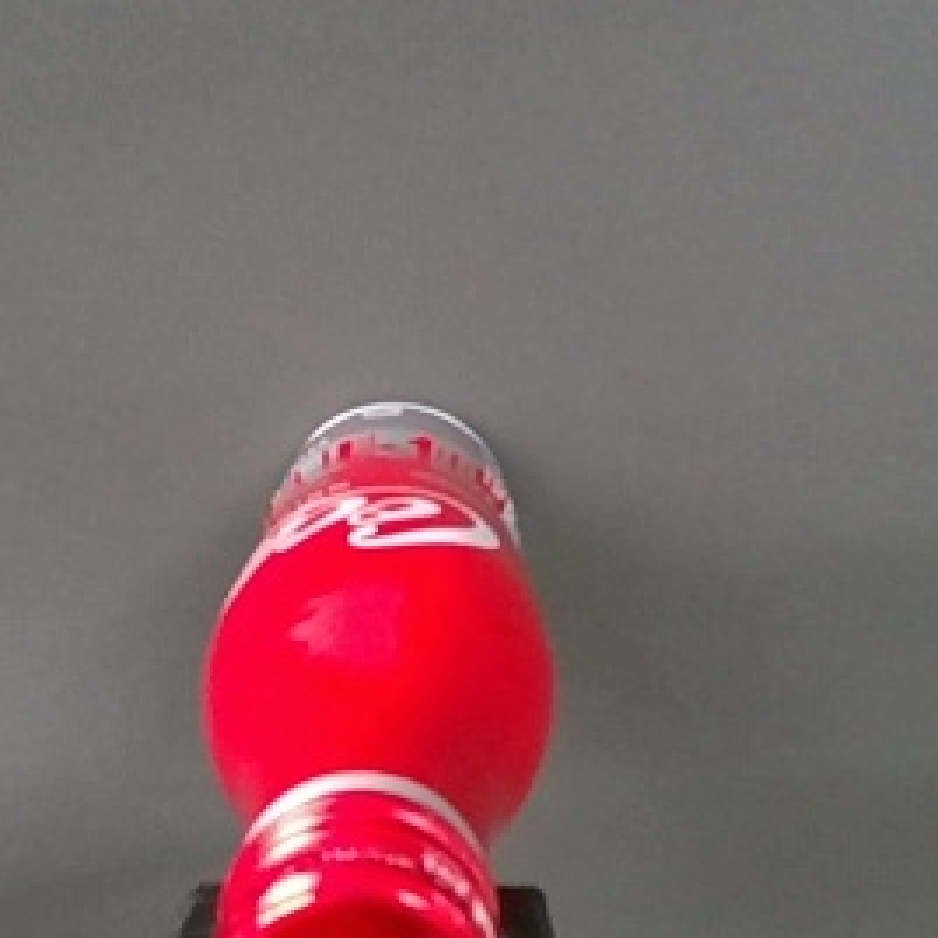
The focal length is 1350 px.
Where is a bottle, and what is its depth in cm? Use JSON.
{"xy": [376, 673], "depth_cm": 16.1}
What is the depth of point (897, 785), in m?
0.338
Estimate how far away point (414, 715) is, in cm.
15.8
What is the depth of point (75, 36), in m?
0.281
